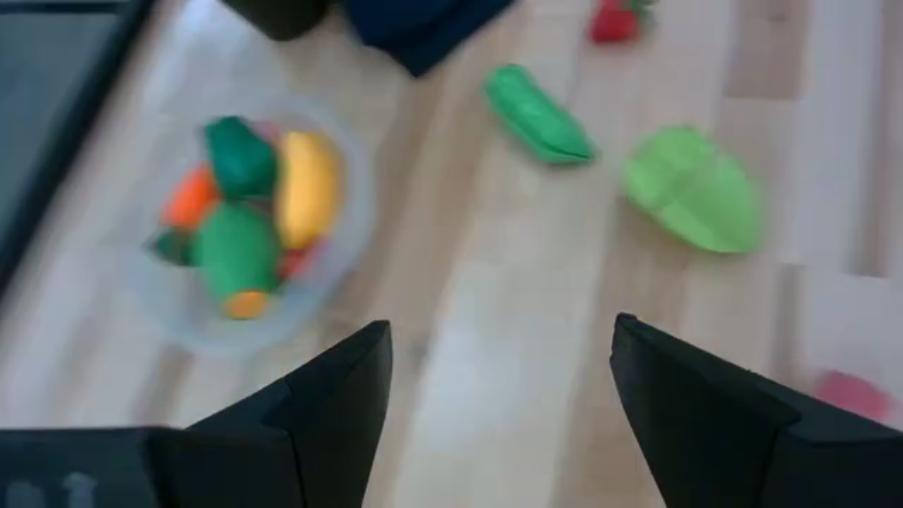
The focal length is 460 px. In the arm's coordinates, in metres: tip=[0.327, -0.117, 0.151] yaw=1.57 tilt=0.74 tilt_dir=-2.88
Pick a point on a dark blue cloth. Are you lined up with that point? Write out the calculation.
Dark blue cloth: at (415, 28)
Spot straight below the gripper: (543, 392)
Offset right in the picture ≈ -0.075 m
Offset up in the picture ≈ 0.268 m
Picture right, in the arm's axes = (cos(yaw), sin(yaw)) = (cos(1.57), sin(1.57)) = (0.001, 1.000)
Picture up, in the arm's axes = (-sin(yaw), cos(yaw)) = (-1.000, 0.001)
Move = offset right × picture right + offset up × picture up = -0.075 × (0.001, 1.000) + 0.268 × (-1.000, 0.001) = (-0.268, -0.075) m
Goal = tip + move = (0.327, -0.117) + (-0.268, -0.075) = (0.059, -0.192) m
Length of the move = √((-0.268)² + (-0.075)²) = 0.278 m
Lined up (within 0.02 m)? 0.278 ≥ 0.02, so no
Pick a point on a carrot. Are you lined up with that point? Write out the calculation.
Carrot: at (195, 196)
Spot straight below the gripper: (543, 392)
Offset right in the picture ≈ -0.232 m
Offset up in the picture ≈ 0.137 m
Picture right, in the arm's axes = (cos(yaw), sin(yaw)) = (cos(1.57), sin(1.57)) = (0.001, 1.000)
Picture up, in the arm's axes = (-sin(yaw), cos(yaw)) = (-1.000, 0.001)
Move = offset right × picture right + offset up × picture up = -0.232 × (0.001, 1.000) + 0.137 × (-1.000, 0.001) = (-0.137, -0.232) m
Goal = tip + move = (0.327, -0.117) + (-0.137, -0.232) = (0.190, -0.349) m
Length of the move = √((-0.137)² + (-0.232)²) = 0.269 m
Lined up (within 0.02 m)? 0.269 ≥ 0.02, so no
